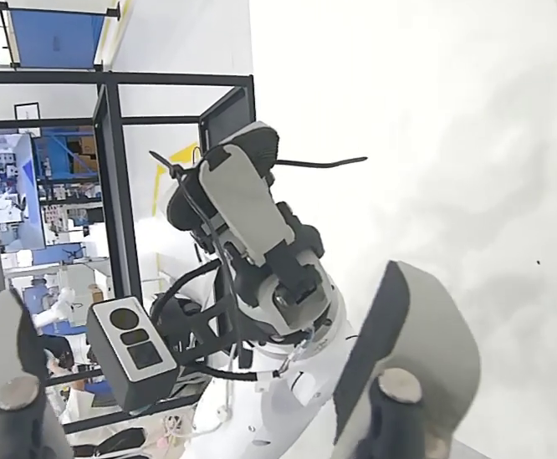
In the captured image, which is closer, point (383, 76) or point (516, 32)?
point (516, 32)

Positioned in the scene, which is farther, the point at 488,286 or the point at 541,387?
the point at 488,286

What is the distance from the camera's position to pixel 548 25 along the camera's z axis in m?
0.26

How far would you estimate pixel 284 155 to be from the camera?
540 mm

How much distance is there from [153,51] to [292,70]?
2.77 meters

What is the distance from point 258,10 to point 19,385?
1.932ft

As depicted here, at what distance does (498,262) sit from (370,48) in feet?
0.72

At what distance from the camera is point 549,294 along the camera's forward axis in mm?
278

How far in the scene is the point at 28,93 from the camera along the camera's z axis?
3.09 meters

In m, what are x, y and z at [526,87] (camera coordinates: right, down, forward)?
(0.157, -0.089, 0.279)

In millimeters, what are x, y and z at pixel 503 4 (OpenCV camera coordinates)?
(147, -147, 285)

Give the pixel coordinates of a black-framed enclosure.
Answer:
[115,192]

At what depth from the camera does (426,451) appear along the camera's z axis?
0.254 ft

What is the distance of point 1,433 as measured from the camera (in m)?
0.07

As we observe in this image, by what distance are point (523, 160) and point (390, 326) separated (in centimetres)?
24.4

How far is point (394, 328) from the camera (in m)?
0.09

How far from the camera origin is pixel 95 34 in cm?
359.7

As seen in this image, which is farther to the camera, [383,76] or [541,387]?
[383,76]
